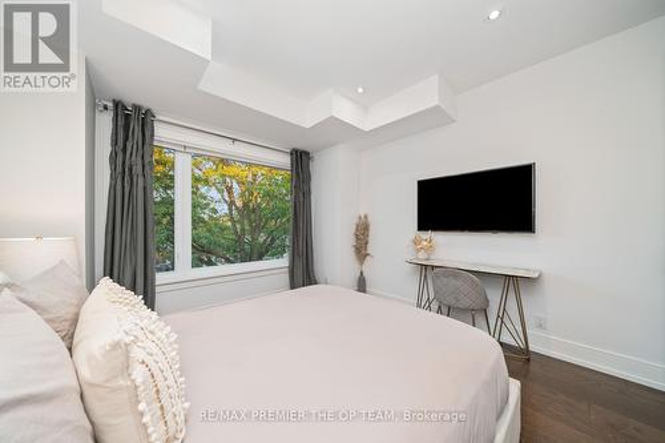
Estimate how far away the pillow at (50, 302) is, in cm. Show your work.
Opposite edges: (9, 284), (71, 344)
Actual size ≈ 30.3 cm
Size in pixels = √((71 - 9)² + (344 - 284)²) = 86 px
Focal length ≈ 250 px
Depth = focal length × actual size / size in pixels = 250 × 30.3 / 86 = 88.1 cm
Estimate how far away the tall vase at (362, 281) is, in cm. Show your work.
Opposite edges: (362, 269), (360, 292)
Actual size ≈ 34.2 cm
Size in pixels = √((362 - 360)² + (292 - 269)²) = 23 px
Depth = focal length × actual size / size in pixels = 250 × 34.2 / 23 = 371.7 cm
